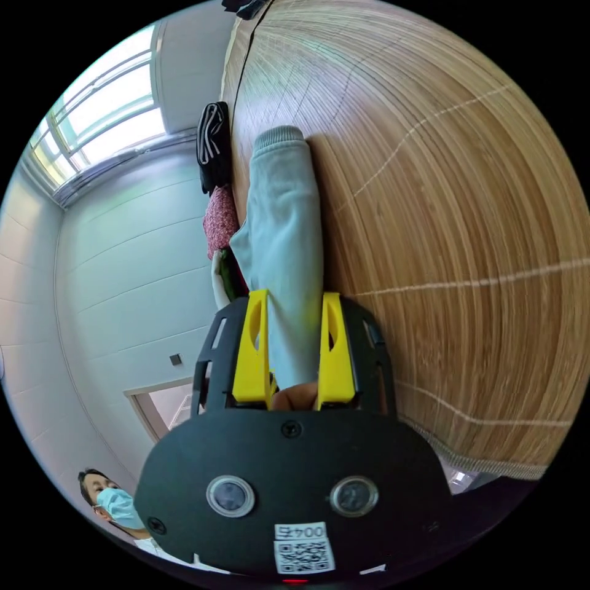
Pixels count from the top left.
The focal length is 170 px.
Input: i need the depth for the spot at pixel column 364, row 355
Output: Roughly 0.074 meters
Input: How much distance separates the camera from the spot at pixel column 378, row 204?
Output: Roughly 0.085 meters
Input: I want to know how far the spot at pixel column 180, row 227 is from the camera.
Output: Roughly 1.374 meters
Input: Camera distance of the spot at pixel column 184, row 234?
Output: Roughly 1.385 meters
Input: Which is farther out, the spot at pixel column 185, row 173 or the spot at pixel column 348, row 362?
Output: The spot at pixel column 185, row 173
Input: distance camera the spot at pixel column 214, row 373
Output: Roughly 0.067 meters
